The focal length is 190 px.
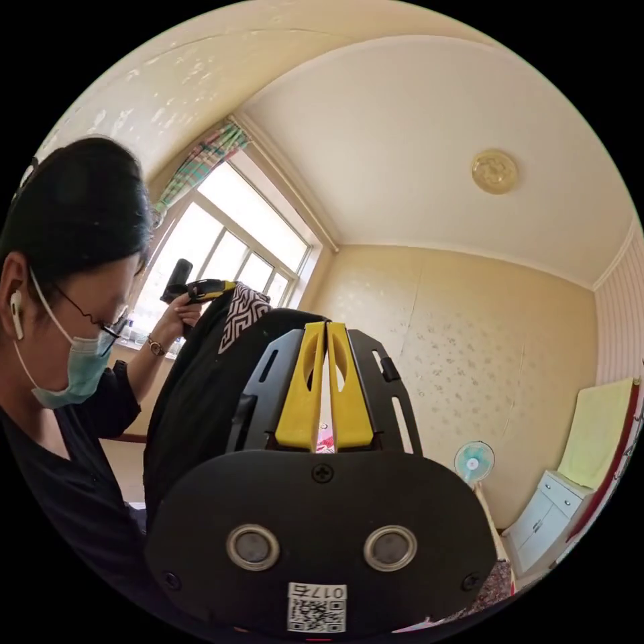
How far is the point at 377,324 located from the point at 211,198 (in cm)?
256.5

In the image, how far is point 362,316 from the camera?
2557mm

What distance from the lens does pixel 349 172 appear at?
1.723m

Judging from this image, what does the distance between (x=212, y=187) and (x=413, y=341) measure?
2.982 meters

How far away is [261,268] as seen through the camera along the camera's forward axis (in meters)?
2.400

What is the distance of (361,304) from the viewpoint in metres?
2.626

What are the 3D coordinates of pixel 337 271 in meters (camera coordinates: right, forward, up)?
(0.283, 3.034, 0.957)

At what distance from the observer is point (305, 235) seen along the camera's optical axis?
2.746 metres

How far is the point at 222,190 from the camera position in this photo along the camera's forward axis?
5.381 ft

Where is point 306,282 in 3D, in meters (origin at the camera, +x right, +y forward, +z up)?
(-0.219, 2.854, 0.713)

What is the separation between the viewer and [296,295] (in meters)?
2.869

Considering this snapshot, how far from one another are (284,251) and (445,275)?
7.598 feet

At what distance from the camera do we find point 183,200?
4.127 feet

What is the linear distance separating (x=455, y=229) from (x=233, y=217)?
9.062 feet

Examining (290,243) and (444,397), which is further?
(290,243)

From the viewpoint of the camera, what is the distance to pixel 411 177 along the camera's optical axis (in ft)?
4.836

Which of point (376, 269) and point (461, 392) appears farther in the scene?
point (376, 269)

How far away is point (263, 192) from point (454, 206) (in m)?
2.355

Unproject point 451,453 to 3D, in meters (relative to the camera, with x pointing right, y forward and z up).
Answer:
(1.446, 1.479, -1.375)

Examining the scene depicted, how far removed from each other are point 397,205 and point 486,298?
159.4 cm
